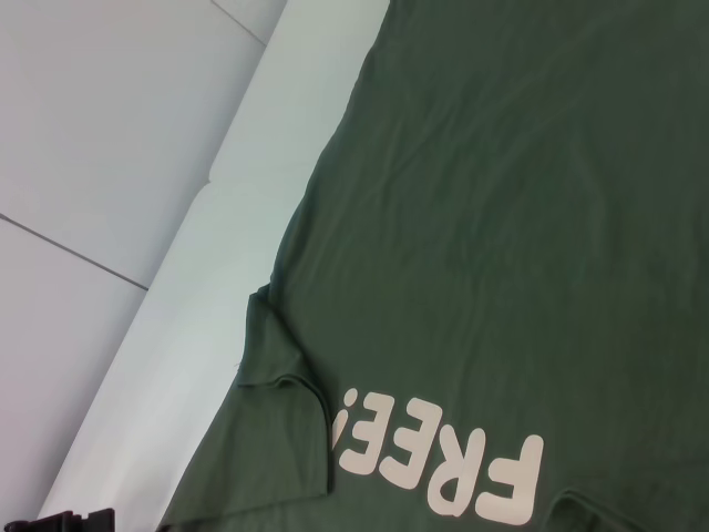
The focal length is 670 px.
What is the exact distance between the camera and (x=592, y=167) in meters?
0.41

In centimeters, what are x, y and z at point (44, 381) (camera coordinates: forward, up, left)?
(78.6, -13.1, 36.7)

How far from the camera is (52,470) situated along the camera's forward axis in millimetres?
799

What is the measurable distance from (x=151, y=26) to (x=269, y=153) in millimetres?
239

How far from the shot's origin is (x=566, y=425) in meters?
0.34

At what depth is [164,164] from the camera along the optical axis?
858 mm

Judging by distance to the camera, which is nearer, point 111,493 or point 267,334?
point 267,334

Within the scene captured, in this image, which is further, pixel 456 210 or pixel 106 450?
pixel 106 450

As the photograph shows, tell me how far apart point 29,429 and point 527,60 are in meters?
0.67

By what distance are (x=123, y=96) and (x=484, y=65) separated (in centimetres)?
47.8

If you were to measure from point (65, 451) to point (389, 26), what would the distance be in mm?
613

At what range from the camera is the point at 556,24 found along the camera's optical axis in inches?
19.78

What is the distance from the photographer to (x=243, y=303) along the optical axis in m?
0.65

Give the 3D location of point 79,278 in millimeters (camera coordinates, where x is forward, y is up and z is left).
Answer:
(802, -12, 334)

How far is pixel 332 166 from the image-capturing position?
2.092ft

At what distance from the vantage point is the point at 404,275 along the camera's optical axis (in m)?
0.49

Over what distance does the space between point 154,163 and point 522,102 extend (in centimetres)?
52.3

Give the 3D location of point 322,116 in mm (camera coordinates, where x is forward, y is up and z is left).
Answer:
(714, 161, 41)

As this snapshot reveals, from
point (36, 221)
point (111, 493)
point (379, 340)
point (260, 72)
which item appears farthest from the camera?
point (260, 72)

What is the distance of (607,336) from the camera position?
35.0 cm

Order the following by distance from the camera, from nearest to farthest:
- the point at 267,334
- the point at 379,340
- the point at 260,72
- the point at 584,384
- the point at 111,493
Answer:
the point at 584,384
the point at 379,340
the point at 267,334
the point at 111,493
the point at 260,72

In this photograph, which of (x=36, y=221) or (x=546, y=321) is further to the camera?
(x=36, y=221)

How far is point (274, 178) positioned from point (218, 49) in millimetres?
273
